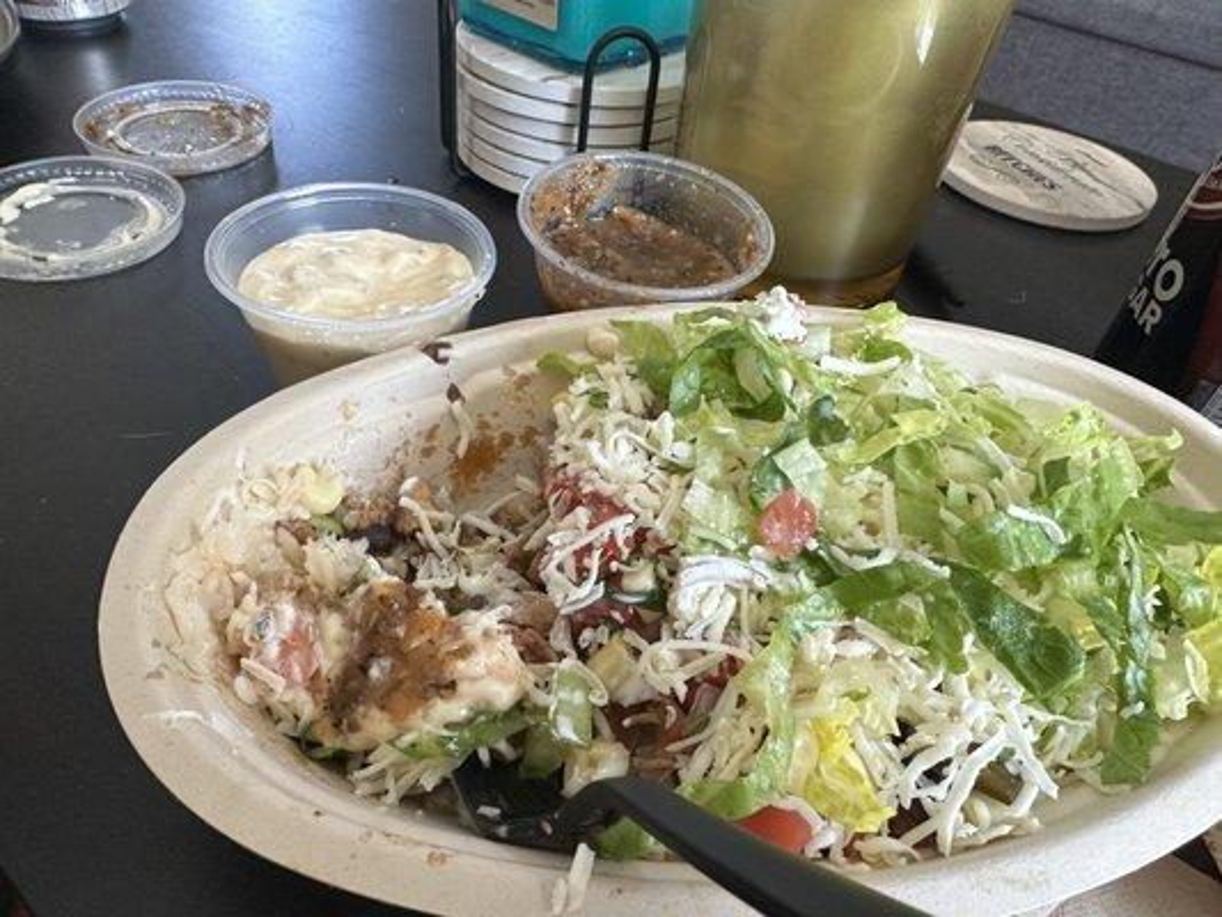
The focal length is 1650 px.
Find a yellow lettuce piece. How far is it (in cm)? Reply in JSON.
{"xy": [837, 773], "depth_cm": 37.9}
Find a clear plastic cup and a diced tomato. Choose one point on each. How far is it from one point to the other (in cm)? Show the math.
Clear plastic cup: at (335, 214), depth: about 53.8 cm
Diced tomato: at (778, 828), depth: about 37.2 cm
Difference across the image: about 20.7 cm
Depth difference = 53.8 - 37.2 = 16.6 cm
Total distance = sqrt(difference across the image^2 + depth difference^2) = sqrt(20.7^2 + 16.6^2) = 26.5 cm
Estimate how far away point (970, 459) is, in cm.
43.5
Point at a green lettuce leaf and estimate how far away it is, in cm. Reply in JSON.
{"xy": [1131, 677], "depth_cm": 40.5}
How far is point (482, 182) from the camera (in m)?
0.627
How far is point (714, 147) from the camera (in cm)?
54.8
